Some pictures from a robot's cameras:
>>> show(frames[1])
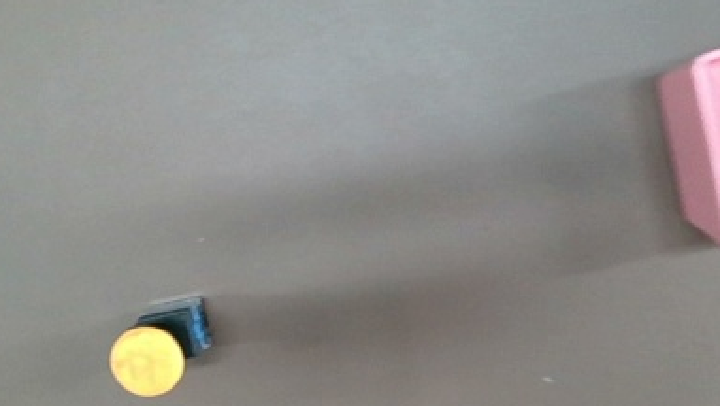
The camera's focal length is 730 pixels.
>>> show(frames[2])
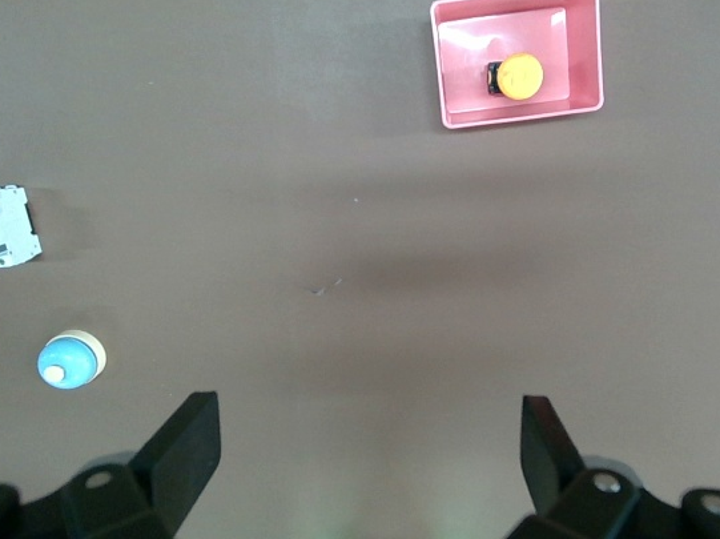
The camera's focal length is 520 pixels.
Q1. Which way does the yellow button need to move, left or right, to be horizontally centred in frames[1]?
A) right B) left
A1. A

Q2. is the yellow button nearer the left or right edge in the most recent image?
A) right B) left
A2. A

